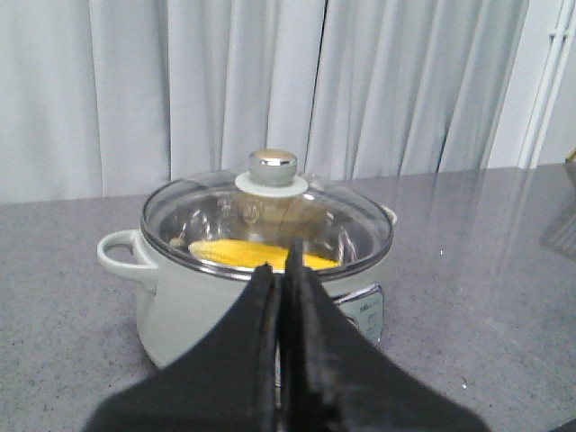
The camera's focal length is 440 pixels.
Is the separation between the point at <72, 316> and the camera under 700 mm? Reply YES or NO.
YES
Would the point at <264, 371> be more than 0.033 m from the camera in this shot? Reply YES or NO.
YES
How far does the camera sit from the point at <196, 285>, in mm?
It's 333 mm away.
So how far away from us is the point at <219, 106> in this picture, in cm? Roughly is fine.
Roughly 83 cm from the viewpoint.
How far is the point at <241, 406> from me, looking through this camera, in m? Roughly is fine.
The depth is 0.06 m.
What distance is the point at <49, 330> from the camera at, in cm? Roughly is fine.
It's about 46 cm away.
